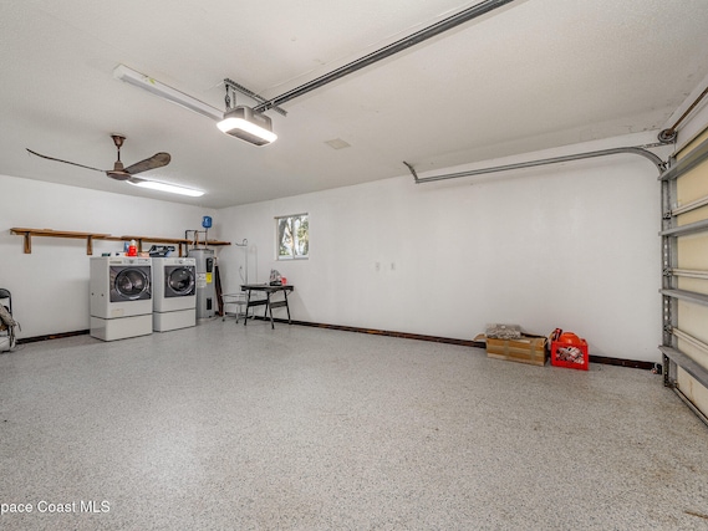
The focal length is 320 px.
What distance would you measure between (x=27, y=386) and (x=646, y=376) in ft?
21.1

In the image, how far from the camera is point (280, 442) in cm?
215

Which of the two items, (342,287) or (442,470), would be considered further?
(342,287)

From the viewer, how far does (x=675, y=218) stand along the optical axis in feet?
10.6

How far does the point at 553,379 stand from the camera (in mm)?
3417

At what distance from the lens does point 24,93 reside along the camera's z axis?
8.60 ft

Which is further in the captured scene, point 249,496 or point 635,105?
point 635,105

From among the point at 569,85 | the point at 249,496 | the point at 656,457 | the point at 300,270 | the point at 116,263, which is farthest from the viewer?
the point at 300,270

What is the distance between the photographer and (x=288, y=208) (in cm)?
690

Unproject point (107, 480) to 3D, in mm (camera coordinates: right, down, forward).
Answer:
(-1389, 1209, 1726)

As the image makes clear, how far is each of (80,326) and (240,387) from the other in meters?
4.72

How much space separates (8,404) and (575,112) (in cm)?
598

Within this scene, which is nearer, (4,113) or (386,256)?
(4,113)

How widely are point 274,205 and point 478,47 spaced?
5.53 m

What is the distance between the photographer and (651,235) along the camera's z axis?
3.81m

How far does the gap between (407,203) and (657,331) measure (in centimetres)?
351

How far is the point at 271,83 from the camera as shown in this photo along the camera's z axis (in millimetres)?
2618

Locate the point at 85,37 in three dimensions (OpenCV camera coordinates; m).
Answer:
(-1.78, -1.51, 2.02)

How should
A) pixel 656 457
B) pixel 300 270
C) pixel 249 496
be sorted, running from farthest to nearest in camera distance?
pixel 300 270 → pixel 656 457 → pixel 249 496

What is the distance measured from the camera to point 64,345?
15.9 ft

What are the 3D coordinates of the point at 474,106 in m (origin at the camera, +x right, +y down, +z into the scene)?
(1.15, -1.53, 3.15)

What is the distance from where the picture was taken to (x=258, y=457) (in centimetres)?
198

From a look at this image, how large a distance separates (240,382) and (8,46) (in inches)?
125
